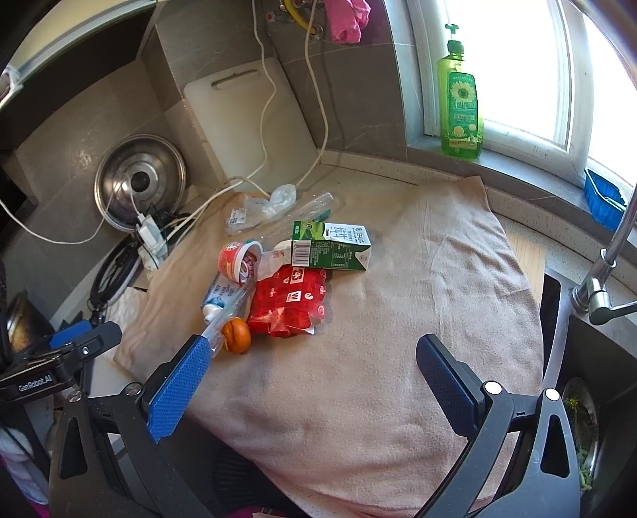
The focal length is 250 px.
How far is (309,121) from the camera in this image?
59.3 centimetres

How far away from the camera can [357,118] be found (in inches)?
19.50

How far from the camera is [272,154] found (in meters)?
0.564

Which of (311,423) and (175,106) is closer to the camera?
(311,423)

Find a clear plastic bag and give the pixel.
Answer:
(263, 207)

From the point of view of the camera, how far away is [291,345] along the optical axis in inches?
10.94

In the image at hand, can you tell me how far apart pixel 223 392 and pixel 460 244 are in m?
0.380

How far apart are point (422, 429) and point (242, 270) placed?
307 millimetres

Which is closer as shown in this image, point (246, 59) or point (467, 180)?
point (467, 180)

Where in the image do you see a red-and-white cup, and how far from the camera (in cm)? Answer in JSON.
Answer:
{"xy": [239, 259], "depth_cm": 32.9}

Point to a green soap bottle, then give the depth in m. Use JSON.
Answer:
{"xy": [460, 104], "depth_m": 0.311}

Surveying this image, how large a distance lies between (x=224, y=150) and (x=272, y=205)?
190mm

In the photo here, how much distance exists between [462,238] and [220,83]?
23.26 inches

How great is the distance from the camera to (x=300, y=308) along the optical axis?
0.279 meters

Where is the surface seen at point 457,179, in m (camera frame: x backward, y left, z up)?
(-0.412, -0.290, 0.173)

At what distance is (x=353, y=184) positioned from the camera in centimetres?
55.2

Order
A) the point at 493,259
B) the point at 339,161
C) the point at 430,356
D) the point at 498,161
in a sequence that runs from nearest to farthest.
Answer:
the point at 430,356 → the point at 493,259 → the point at 498,161 → the point at 339,161

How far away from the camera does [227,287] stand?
363mm

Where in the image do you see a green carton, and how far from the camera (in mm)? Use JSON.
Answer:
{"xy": [331, 247], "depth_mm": 320}

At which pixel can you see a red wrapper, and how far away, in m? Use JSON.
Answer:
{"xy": [291, 303], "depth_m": 0.288}

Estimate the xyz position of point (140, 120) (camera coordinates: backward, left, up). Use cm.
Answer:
(-49.3, 51.4, 42.5)

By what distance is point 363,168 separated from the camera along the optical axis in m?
0.579
